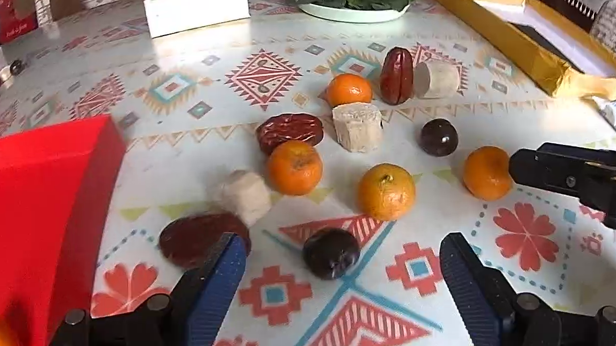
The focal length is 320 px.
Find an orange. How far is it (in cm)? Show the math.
Pixel: (385, 194)
Edge pixels: (361, 179), (412, 205)
Apparent span = sqrt((412 - 361)**2 + (205 - 179)**2) = 57 px
Actual span ~ 3.2 cm
Depth = focal length * actual span / apparent span = 320 * 3.2 / 57 = 18.0 cm
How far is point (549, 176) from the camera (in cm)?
13.2
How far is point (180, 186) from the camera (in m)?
0.19
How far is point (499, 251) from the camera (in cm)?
17.2
